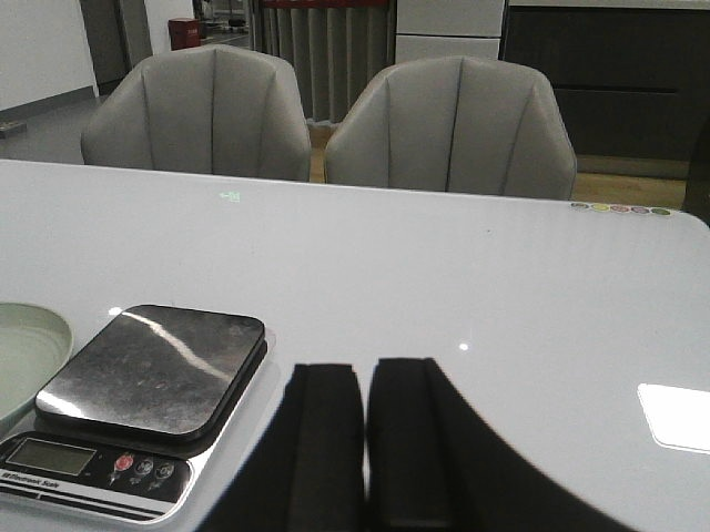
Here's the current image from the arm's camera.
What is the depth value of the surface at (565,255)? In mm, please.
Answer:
675 mm
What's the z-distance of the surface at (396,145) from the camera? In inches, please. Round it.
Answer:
45 in
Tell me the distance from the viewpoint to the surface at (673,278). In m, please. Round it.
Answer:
0.62 m
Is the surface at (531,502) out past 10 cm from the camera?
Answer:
no
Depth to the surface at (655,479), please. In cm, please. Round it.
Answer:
38 cm
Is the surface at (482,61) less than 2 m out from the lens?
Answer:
yes
